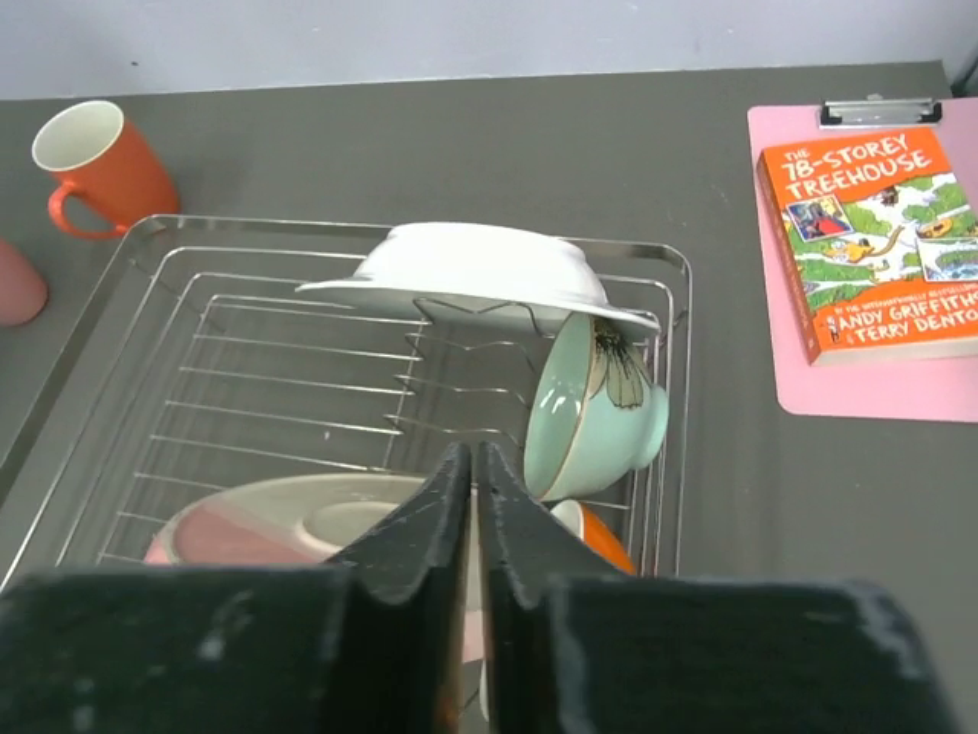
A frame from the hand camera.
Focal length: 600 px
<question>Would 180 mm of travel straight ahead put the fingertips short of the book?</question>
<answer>yes</answer>
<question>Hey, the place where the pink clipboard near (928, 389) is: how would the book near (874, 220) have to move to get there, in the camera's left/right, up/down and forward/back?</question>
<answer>right 15 mm, then down 128 mm, then back 36 mm</answer>
